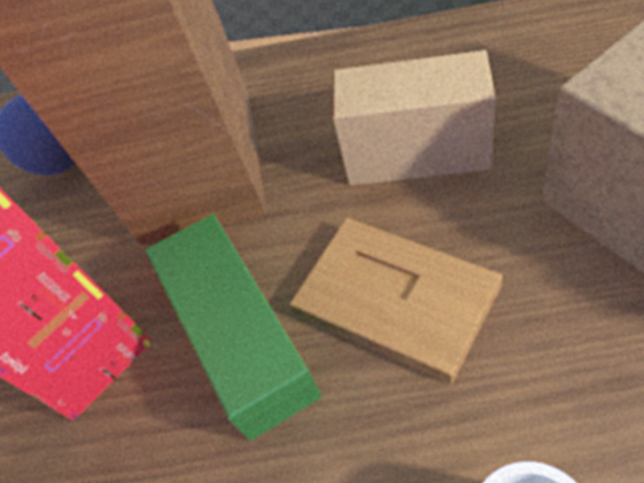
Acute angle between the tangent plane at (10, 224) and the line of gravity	0 deg
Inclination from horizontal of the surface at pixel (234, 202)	90 deg
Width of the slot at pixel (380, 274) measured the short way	0.013 m
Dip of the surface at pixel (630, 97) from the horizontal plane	0 deg
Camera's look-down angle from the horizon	53 deg
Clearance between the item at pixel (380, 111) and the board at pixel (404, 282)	0.025 m
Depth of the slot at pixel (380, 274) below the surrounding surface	0.003 m
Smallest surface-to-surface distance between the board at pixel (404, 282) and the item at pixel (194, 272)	0.008 m
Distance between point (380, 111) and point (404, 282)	0.071 m
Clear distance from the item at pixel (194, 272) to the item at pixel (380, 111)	0.062 m
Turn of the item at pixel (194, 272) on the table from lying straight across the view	61 deg
